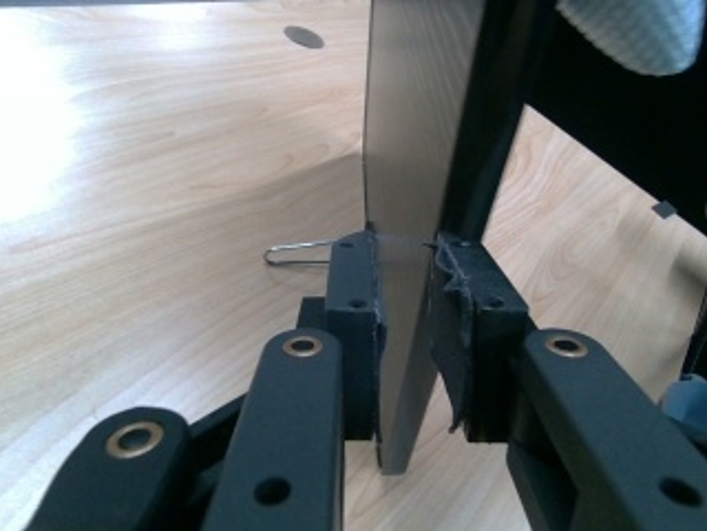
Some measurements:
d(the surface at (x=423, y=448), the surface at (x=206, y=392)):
4.9 inches.
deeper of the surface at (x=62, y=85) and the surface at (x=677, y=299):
The surface at (x=677, y=299).
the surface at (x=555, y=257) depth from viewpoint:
17.7 inches.
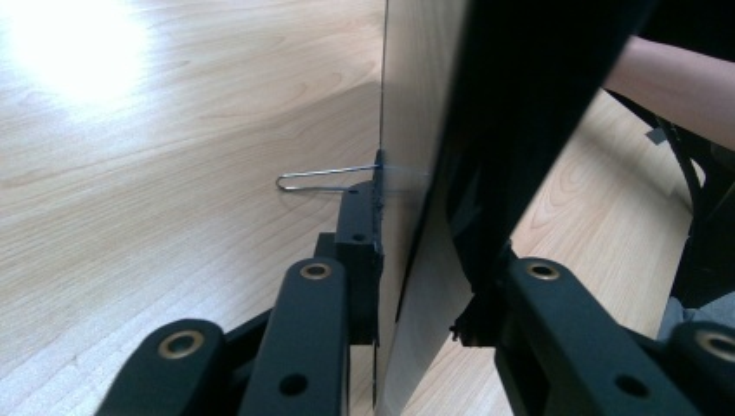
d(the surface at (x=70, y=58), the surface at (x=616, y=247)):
18.6 inches.
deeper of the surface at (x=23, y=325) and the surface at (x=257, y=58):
The surface at (x=257, y=58).
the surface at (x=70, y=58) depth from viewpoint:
10.3 inches.
